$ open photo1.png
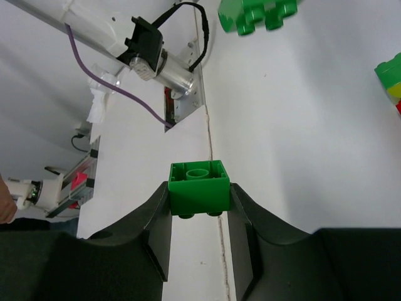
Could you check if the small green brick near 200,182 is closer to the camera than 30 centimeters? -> yes
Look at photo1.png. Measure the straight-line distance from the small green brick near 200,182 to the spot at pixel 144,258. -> 6.1 centimeters
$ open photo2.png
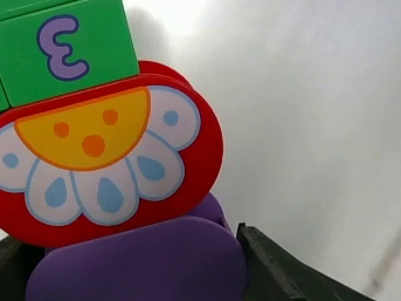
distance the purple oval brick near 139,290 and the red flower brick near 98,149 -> 3.8 centimeters
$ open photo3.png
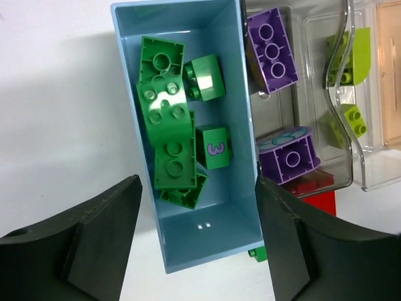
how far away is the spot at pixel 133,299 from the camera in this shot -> 25.6 centimeters
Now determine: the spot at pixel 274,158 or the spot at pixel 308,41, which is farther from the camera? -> the spot at pixel 308,41
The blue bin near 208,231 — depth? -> 21.1 centimeters
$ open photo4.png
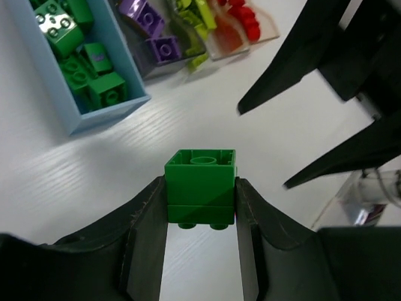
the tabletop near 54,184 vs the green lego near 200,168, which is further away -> the tabletop
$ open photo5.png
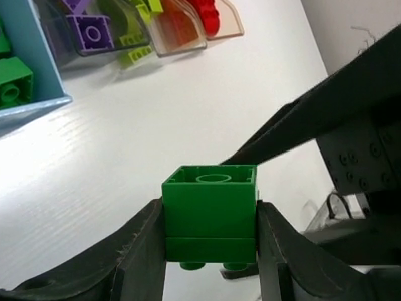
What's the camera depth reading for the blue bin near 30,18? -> 28.6 centimeters
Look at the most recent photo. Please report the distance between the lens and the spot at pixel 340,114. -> 15.5 centimeters
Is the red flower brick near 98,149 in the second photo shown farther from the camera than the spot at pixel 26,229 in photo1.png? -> no
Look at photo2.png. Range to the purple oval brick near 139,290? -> 11.3 centimeters
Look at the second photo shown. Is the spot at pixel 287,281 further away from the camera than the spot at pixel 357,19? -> no
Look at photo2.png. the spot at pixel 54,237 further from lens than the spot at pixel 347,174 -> no
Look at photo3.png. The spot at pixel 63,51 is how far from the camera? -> 20.6 centimeters
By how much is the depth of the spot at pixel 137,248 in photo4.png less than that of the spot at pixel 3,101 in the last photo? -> 19.6 centimeters
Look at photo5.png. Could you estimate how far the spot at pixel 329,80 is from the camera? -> 15.7 centimeters
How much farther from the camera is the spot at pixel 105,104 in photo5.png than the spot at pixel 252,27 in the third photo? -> 18.2 centimeters
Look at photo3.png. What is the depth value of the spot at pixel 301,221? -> 8.1 centimeters
